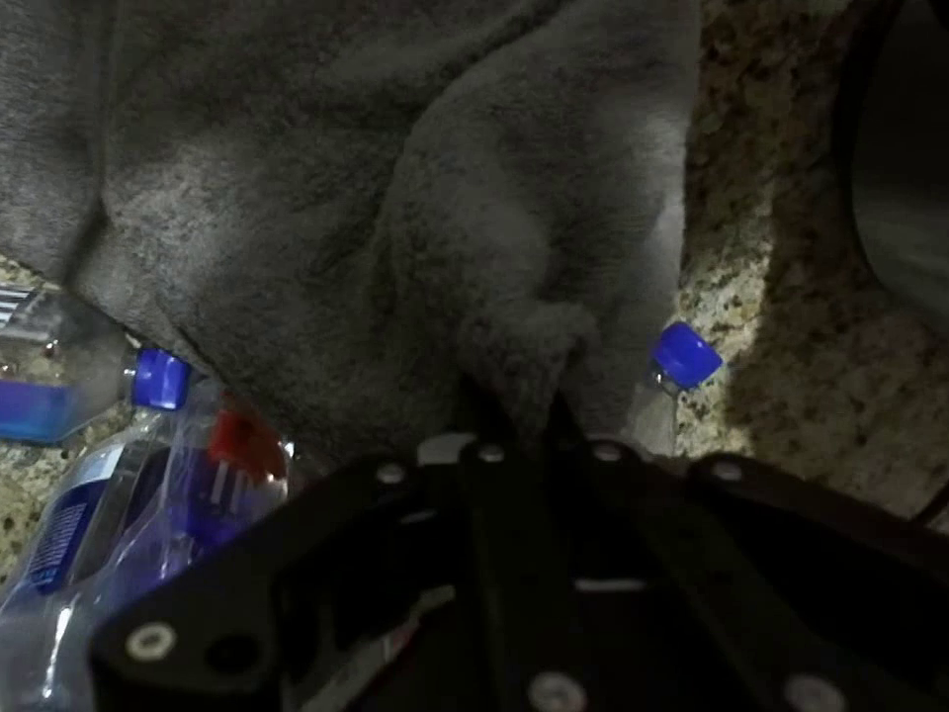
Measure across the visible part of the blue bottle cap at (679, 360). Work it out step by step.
Physical span ≈ 2.4 cm
Edge pixels: (666, 374), (701, 339)
Span in pixels = √((701 - 666)² + (374 - 339)²) = 49 px
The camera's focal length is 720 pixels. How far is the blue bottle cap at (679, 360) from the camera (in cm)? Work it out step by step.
Distance = focal length · physical span / span in pixels = 720 · 2.4 / 49 = 35.3 cm
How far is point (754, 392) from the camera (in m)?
0.42
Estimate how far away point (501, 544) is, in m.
0.10
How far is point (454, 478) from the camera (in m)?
0.12
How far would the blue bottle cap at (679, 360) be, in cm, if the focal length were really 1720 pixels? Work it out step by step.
Distance = focal length · physical span / span in pixels = 1720 · 2.4 / 49 = 84.2 cm
